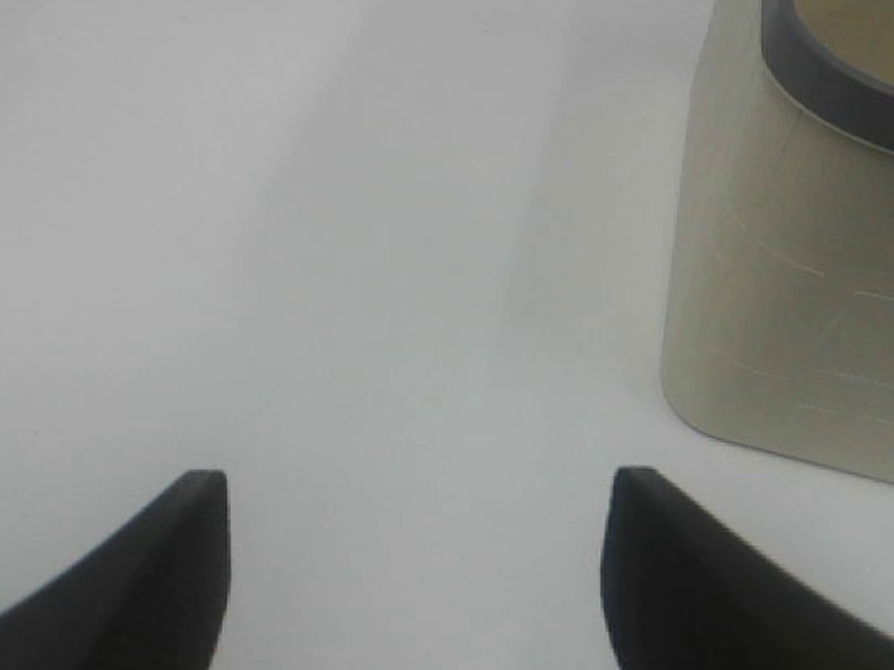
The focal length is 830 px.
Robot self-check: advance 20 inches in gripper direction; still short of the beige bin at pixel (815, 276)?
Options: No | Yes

No

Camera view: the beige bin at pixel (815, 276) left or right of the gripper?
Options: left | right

right

